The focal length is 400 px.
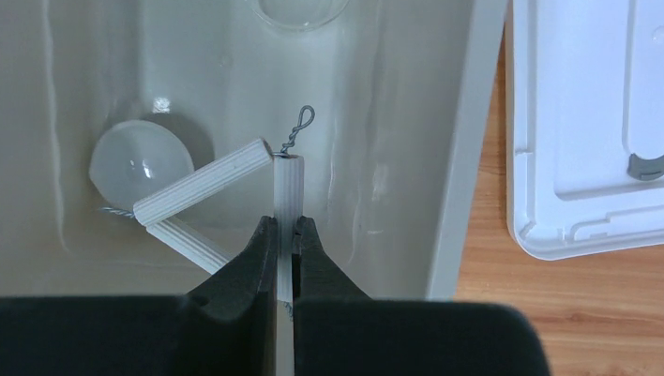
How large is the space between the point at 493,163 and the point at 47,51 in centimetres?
28.4

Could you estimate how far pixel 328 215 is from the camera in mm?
288

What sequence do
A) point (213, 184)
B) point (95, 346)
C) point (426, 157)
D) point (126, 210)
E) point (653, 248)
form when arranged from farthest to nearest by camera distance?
point (653, 248)
point (126, 210)
point (426, 157)
point (213, 184)
point (95, 346)

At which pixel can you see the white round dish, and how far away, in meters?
(133,161), 0.260 meters

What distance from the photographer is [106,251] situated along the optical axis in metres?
0.270

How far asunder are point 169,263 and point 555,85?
11.72 inches

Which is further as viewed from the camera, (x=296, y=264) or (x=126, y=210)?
(x=126, y=210)

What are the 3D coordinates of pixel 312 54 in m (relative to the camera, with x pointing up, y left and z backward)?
(0.087, 0.013, -0.259)

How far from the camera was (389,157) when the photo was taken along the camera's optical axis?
22.7cm

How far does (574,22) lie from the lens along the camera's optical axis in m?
0.273

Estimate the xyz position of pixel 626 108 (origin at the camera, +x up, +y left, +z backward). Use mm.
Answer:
(56, -207, -293)

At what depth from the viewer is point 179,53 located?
9.84 inches

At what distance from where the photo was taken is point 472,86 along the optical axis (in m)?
0.135

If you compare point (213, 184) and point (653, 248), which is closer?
point (213, 184)

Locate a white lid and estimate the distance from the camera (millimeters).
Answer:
(607, 91), 288 millimeters

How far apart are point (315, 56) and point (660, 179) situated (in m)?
0.271

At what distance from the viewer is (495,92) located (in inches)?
11.07

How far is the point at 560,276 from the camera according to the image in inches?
12.92

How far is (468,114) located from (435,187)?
0.100 ft
